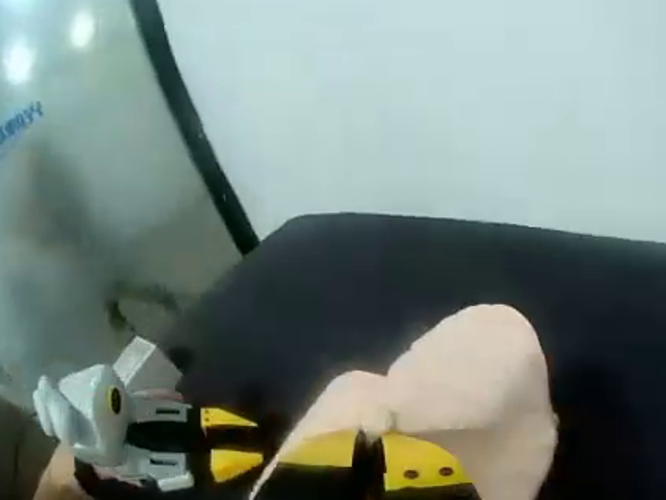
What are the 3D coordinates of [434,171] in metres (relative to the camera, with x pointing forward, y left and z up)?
(0.485, -0.154, 0.124)

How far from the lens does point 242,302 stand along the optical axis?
0.531 metres

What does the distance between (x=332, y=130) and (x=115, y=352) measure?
737 mm

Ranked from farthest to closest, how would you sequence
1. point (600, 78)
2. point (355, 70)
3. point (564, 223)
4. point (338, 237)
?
1. point (338, 237)
2. point (355, 70)
3. point (564, 223)
4. point (600, 78)

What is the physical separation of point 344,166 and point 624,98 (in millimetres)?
466

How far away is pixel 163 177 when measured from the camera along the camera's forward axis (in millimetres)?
758

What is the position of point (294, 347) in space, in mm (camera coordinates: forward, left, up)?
(398, 50, -120)

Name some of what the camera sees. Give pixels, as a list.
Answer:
- towel (480,387)

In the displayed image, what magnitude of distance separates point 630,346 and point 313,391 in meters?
0.335

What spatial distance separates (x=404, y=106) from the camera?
1.466 feet

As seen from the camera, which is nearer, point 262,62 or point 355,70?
point 355,70

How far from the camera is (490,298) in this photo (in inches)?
13.63

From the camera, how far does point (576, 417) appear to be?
19.2 centimetres

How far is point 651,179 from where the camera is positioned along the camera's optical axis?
10.51 inches

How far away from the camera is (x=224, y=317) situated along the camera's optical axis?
513mm

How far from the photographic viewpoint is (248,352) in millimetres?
420

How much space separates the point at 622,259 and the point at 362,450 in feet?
1.358

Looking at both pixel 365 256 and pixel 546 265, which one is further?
pixel 365 256
